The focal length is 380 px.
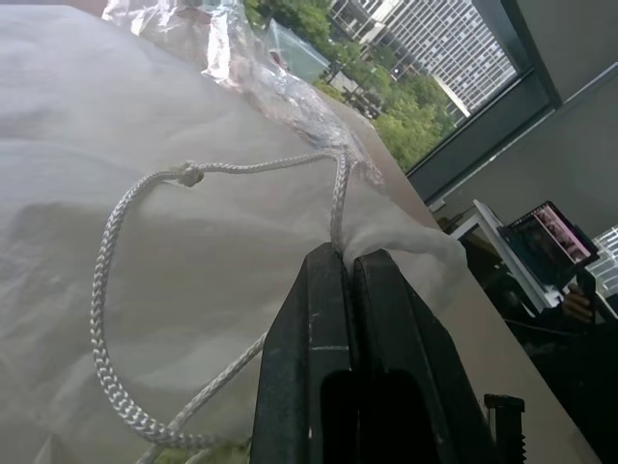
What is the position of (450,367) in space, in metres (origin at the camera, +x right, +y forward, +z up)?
(0.022, 0.062, -0.022)

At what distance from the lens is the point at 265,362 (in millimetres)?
65

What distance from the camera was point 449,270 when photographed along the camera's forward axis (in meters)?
0.119

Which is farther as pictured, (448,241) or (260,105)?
(260,105)

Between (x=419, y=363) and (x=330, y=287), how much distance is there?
2.1 cm

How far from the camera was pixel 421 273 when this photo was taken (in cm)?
11.2

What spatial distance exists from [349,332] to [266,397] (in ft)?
0.056

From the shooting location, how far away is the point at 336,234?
0.094m

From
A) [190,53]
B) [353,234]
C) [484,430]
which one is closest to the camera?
[484,430]

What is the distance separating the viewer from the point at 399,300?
71 millimetres

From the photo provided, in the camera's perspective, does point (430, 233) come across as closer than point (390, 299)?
No

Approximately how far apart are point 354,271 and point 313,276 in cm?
1.0

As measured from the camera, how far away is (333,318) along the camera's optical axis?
6.6cm

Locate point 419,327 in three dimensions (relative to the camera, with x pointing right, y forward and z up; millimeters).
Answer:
(19, 68, -16)

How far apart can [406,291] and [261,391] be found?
0.032m

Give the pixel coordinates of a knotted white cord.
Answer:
[98, 319]

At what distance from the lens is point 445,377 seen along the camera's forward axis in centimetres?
6.1

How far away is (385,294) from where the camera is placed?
72 millimetres
